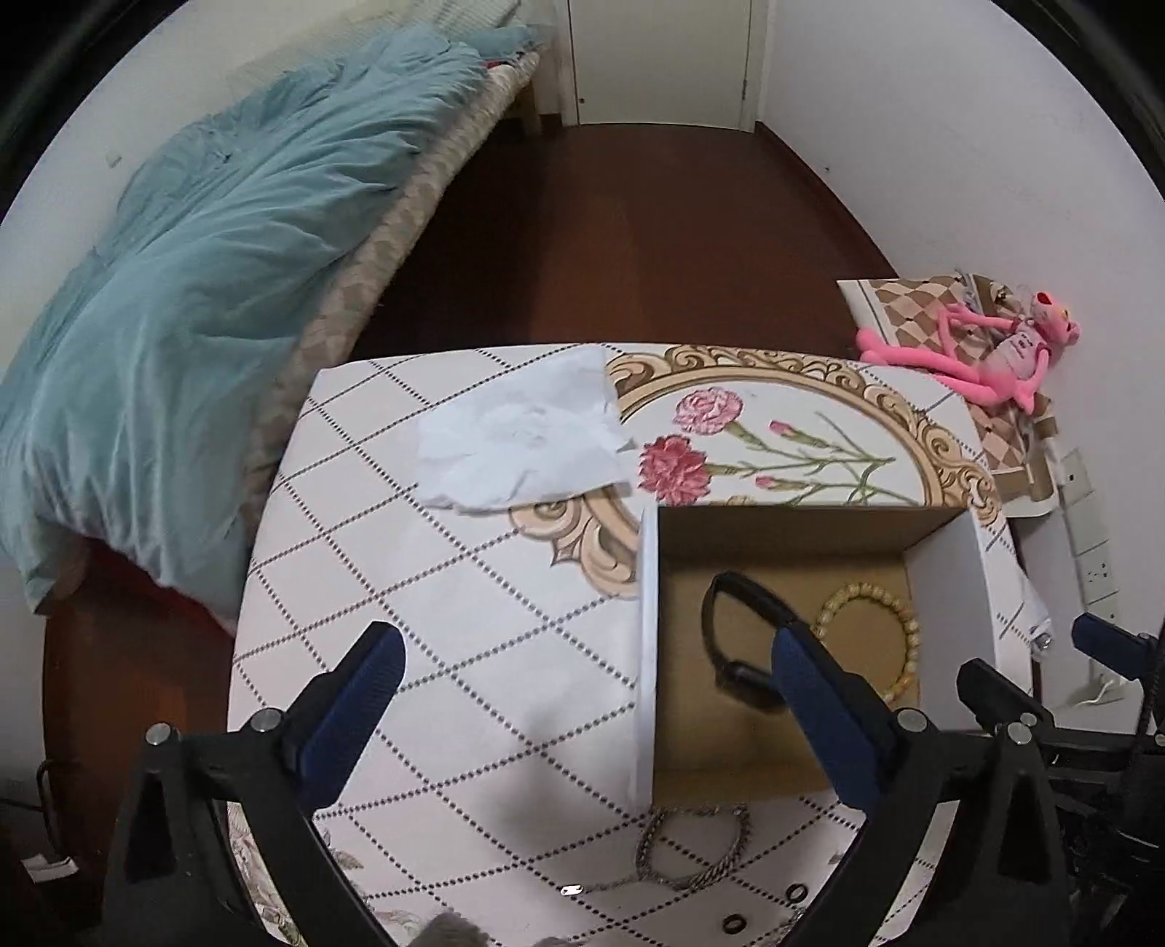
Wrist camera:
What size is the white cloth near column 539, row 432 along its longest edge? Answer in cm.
Roughly 12.8 centimeters.
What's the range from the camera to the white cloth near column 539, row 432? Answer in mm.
It's roughly 266 millimeters from the lens.
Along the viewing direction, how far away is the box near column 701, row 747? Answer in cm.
Maybe 19.2 centimeters.
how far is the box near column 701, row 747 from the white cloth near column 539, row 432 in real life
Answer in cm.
Just about 19.9 centimeters.
